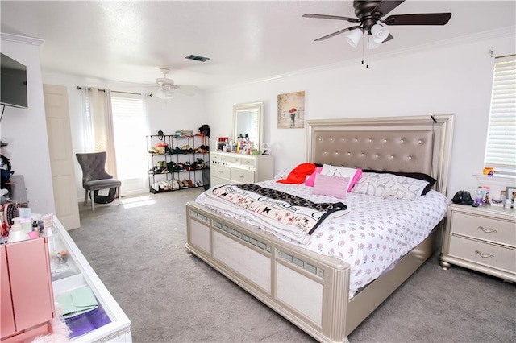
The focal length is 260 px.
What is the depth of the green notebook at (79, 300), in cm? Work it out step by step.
Opposite edges: (59, 308), (94, 295)
True span ≈ 15.5 cm
Apparent span = √((94 − 59)² + (308 − 295)²) = 37 px
Distance = focal length × true span ÷ apparent span = 260 × 15.5 ÷ 37 = 108.9 cm
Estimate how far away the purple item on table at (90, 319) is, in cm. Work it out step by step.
Opposite edges: (69, 329), (106, 313)
True span ≈ 15.2 cm
Apparent span = √((106 − 69)² + (329 − 313)²) = 40 px
Distance = focal length × true span ÷ apparent span = 260 × 15.2 ÷ 40 = 98.8 cm
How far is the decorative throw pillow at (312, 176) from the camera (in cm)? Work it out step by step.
Opposite edges: (317, 167), (307, 186)
True span ≈ 28.1 cm
Apparent span = √((317 − 307)² + (186 − 167)²) = 21 px
Distance = focal length × true span ÷ apparent span = 260 × 28.1 ÷ 21 = 347.9 cm
